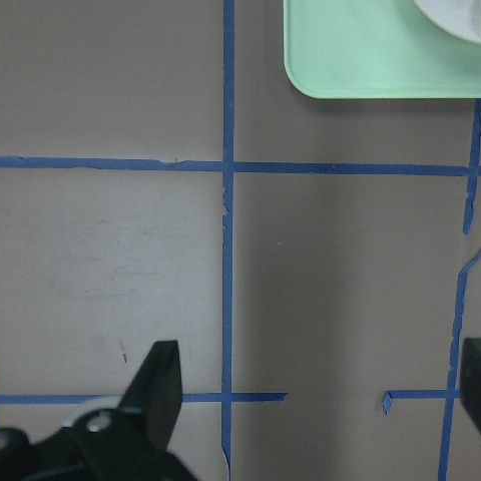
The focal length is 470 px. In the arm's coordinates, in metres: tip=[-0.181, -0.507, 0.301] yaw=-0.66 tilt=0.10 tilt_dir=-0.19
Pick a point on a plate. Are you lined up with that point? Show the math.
Plate: at (459, 17)
Where the gripper would land: (277, 229)
Error right in the image ≈ 0.168 m
Error up in the image ≈ 0.190 m
Image right, in the arm's axes = (cos(yaw), sin(yaw)) = (cos(-0.66), sin(-0.66)) = (0.790, -0.613)
Image up, in the arm's axes = (-sin(yaw), cos(yaw)) = (0.613, 0.790)
Move = error right · image right + error up · image up = 0.168 · (0.790, -0.613) + 0.190 · (0.613, 0.790) = (0.249, 0.047) m
Goal = tip + move = (-0.181, -0.507) + (0.249, 0.047) = (0.068, -0.460) m
Length of the move = √(0.249² + 0.047²) = 0.253 m
Lined up (within 0.02 m)? 0.253 ≥ 0.02, so no
